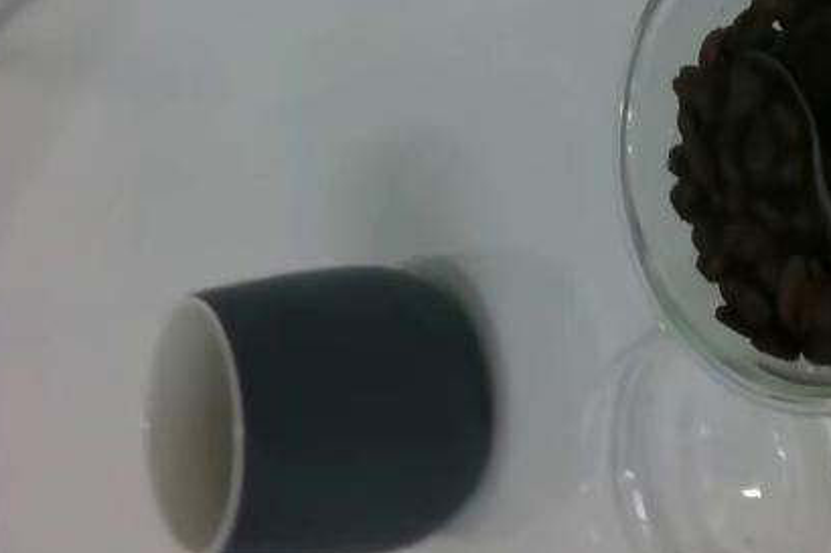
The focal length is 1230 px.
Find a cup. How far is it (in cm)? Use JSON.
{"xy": [319, 402], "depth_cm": 36.1}
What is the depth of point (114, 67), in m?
0.706
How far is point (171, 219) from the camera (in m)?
0.630
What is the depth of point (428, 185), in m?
0.439
